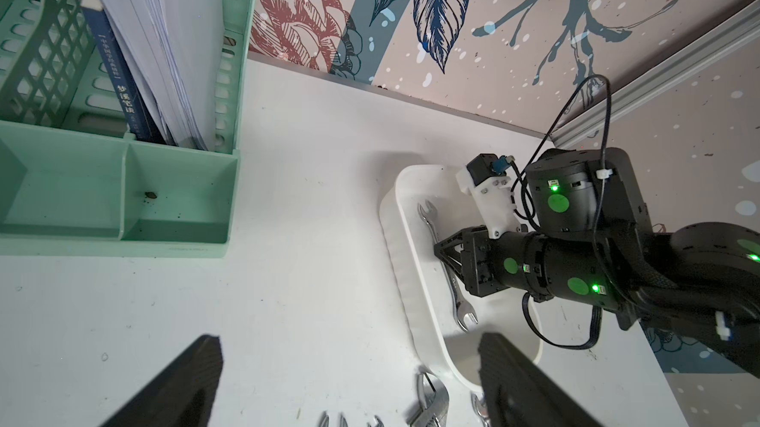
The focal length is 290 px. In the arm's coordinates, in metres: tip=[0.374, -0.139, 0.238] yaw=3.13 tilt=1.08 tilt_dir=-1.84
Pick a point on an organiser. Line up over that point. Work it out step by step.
Organiser: pixel (55, 184)
Spot straight below the gripper: (247, 363)
Error right in the image ≈ -0.186 m
Error up in the image ≈ 0.122 m
Image right, in the arm's axes = (cos(yaw), sin(yaw)) = (cos(3.13), sin(3.13)) = (-1.000, 0.012)
Image up, in the arm's axes = (-sin(yaw), cos(yaw)) = (-0.012, -1.000)
Move = error right · image right + error up · image up = -0.186 · (-1.000, 0.012) + 0.122 · (-0.012, -1.000) = (0.185, -0.124) m
New position = tip + move = (0.374, -0.139) + (0.185, -0.124) = (0.559, -0.263) m
Distance to move = √(0.185² + (-0.124)²) = 0.223 m
Lined up before the move (within 0.02 m)? 0.223 ≥ 0.02, so no
